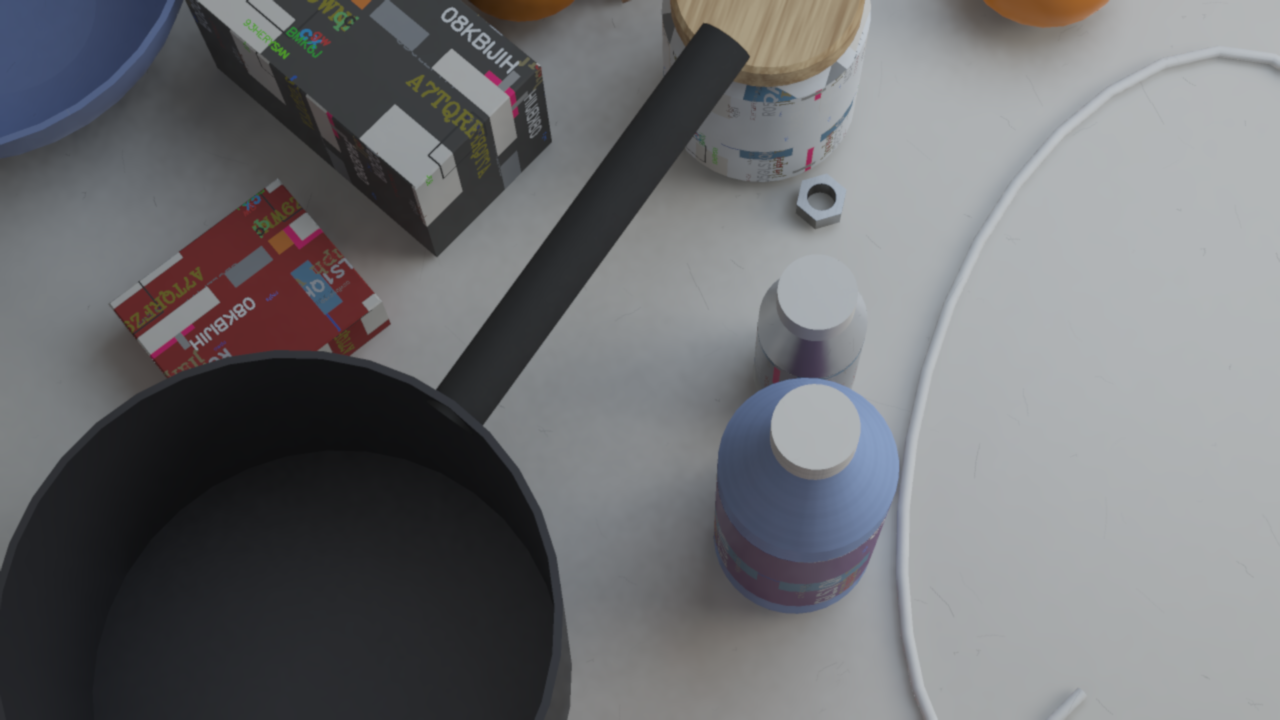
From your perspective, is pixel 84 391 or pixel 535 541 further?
pixel 84 391

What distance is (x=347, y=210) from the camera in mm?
886

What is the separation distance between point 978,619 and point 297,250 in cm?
31.6

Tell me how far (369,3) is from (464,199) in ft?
0.292

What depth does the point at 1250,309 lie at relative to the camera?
863mm

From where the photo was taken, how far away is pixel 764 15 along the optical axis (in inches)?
31.33

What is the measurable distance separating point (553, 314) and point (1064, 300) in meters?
0.244

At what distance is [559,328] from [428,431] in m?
0.099

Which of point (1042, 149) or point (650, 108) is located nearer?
point (650, 108)

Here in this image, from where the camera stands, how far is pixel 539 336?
29.25 inches

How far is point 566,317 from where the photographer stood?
0.868 meters

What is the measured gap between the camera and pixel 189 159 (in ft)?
2.937

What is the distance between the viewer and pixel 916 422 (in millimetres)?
845

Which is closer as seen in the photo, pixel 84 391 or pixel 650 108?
pixel 650 108

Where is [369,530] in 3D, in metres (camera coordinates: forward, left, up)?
(0.836, 0.110, -0.069)

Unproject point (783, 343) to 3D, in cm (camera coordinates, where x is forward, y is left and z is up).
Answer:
(78.3, -5.5, 0.6)

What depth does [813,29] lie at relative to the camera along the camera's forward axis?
0.793 meters
